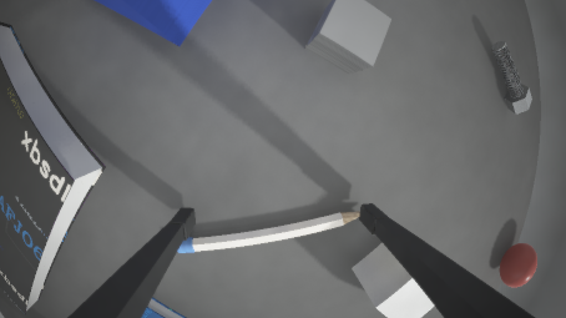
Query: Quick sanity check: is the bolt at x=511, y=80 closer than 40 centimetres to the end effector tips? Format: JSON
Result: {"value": true}
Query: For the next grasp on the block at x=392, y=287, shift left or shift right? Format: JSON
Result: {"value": "right"}
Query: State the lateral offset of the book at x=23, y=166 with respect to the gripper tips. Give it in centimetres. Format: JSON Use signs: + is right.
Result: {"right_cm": -15.0}
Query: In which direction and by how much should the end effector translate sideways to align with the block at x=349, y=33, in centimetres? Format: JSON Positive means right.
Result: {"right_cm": 2.8}
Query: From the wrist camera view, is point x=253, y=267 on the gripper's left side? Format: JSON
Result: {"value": true}
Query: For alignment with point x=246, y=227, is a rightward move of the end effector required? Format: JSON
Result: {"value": false}
